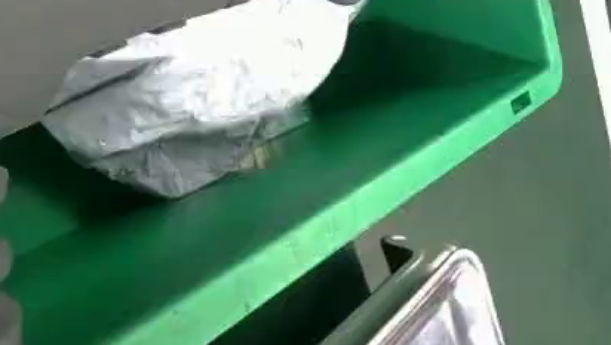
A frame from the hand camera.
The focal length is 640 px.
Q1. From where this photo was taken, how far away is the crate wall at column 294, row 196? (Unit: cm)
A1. Maybe 24 centimeters.

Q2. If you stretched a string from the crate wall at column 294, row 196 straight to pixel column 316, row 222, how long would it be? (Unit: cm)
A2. Around 3 centimeters, point to point.

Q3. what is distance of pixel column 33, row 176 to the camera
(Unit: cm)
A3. Pixel column 33, row 176 sits about 27 centimeters away.

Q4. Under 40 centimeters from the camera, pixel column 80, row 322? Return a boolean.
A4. true

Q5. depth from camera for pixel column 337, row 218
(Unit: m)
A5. It's roughly 0.22 meters from the lens.

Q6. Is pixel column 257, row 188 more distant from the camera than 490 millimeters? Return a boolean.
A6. false

